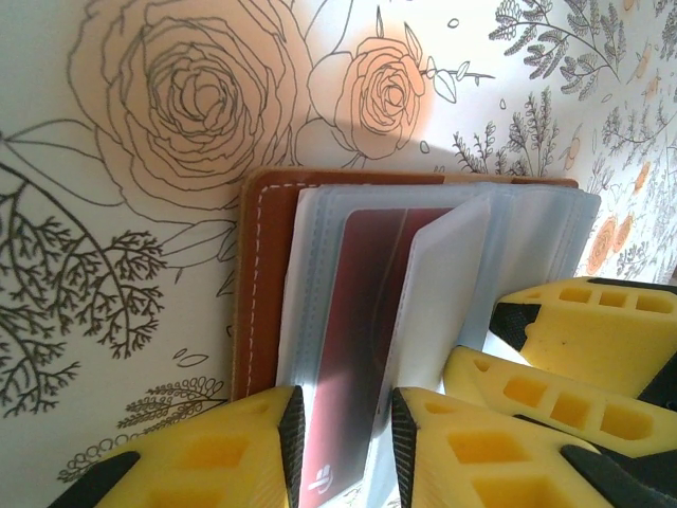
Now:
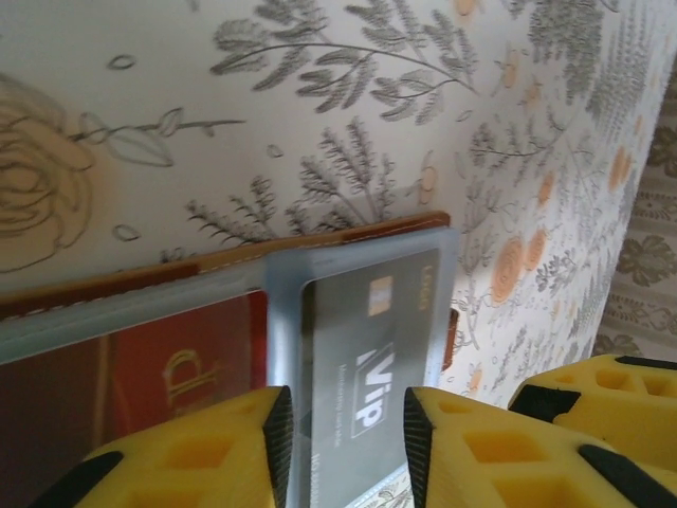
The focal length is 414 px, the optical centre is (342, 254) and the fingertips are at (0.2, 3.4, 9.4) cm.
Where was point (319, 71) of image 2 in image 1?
[538, 45]
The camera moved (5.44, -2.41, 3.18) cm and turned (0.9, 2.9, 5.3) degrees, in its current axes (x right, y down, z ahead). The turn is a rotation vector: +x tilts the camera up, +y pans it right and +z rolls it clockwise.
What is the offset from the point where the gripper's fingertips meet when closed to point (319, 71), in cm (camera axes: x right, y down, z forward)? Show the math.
Same point in image 1: (538, 45)
Lens distortion: small
Corrected for the turn = (538, 45) rotated by (-0.9, -2.9, -5.3) degrees = (492, 42)
Disparity in x = 492 − 319 = 173 px
Pixels from centre = 492 − 342 = 150 px
Depth = (focal length × move right − pixels from centre × move ahead) ÷ disparity = (414 × 5.44 − 150 × 3.18) ÷ 173 = (2252.16 − 477) ÷ 173 = 1775.16 ÷ 173 = 10.3 cm
Right of the camera = (x − centre x) × depth ÷ focal length = (319 − 342) × 10.3 ÷ 414 = -0.6 cm
Down from the camera = (y − centre y) × depth ÷ focal length = (71 − 254) × 10.3 ÷ 414 = -4.6 cm
Offset = (right, down, depth) − fingertips = (-0.6, -4.6, 10.3) − (0.2, 3.4, 9.4) = (-0.8, -8.0, 0.9) cm
Between the fingers? no
